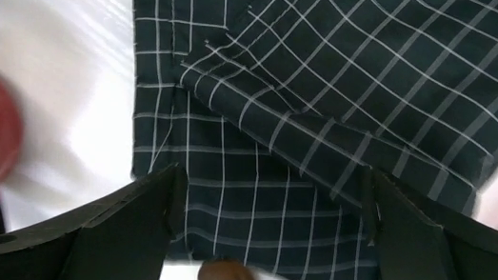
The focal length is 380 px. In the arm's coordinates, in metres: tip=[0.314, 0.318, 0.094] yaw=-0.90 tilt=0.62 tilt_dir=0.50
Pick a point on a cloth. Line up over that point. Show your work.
Cloth: pixel (335, 43)
Spot straight below the gripper: (268, 158)
Error right in the picture ≈ 0.038 m
Error up in the picture ≈ 0.049 m
Picture right, in the arm's axes = (cos(yaw), sin(yaw)) = (cos(-0.90), sin(-0.90)) = (0.622, -0.783)
Picture up, in the arm's axes = (-sin(yaw), cos(yaw)) = (0.783, 0.622)
Move = error right × picture right + error up × picture up = 0.038 × (0.622, -0.783) + 0.049 × (0.783, 0.622) = (0.062, 0.001) m
New position = tip + move = (0.314, 0.318) + (0.062, 0.001) = (0.376, 0.319) m
Length of the move = √(0.062² + 0.001²) = 0.062 m
Already lined up (within 0.02 m)? 0.062 ≥ 0.02, so no
